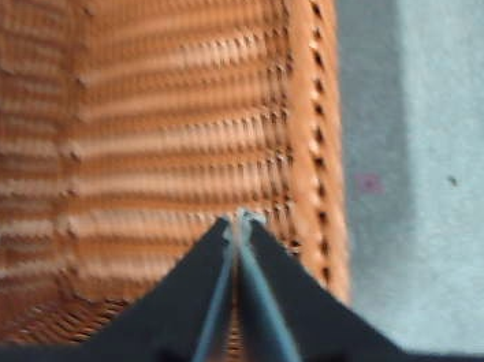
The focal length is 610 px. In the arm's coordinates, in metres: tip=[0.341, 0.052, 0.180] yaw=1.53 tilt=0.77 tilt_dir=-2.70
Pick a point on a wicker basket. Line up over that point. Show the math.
Wicker basket: pixel (152, 93)
Where the gripper would land: (388, 266)
Gap right in the image ≈ -0.116 m
Gap up in the image ≈ 0.089 m
Image right, in the arm's axes = (cos(yaw), sin(yaw)) = (cos(1.53), sin(1.53)) = (0.041, 0.999)
Image up, in the arm's axes = (-sin(yaw), cos(yaw)) = (-0.999, 0.041)
Move = gap right * image right + gap up * image up = -0.116 * (0.041, 0.999) + 0.089 * (-0.999, 0.041) = (-0.094, -0.112) m
Target = tip + move = (0.341, 0.052) + (-0.094, -0.112) = (0.247, -0.060) m
Length of the move = sqrt((-0.094)^2 + (-0.112)^2) = 0.146 m
Lined up before the move (within 0.02 m)? 0.146 >= 0.02, so no
